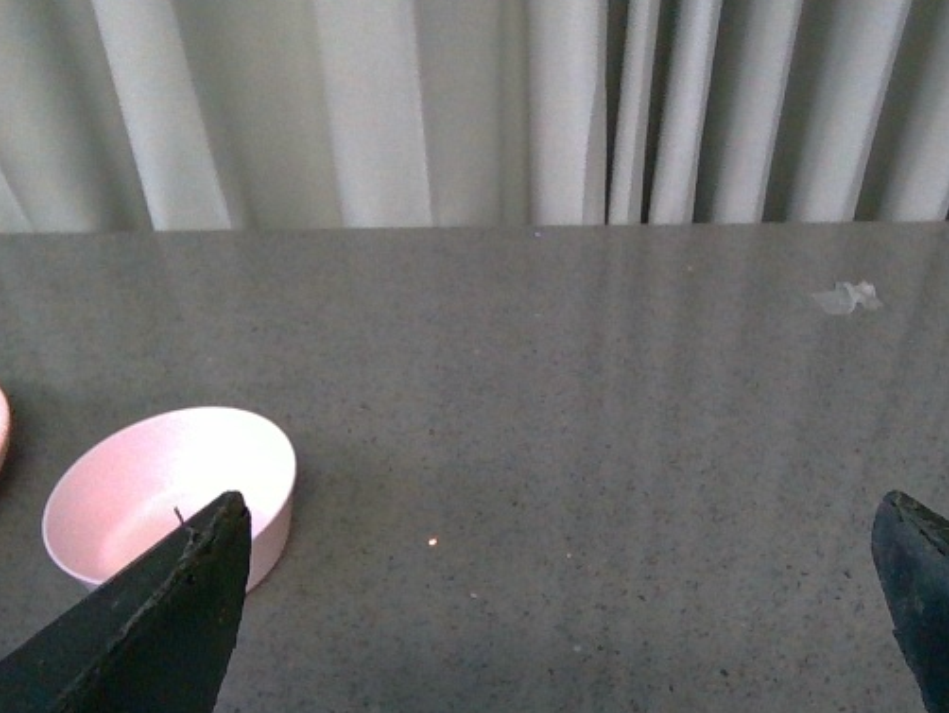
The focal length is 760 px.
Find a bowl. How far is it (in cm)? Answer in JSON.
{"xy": [155, 471], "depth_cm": 41.1}
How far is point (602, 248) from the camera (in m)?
0.690
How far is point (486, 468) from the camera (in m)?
0.442
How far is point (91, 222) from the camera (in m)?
0.735
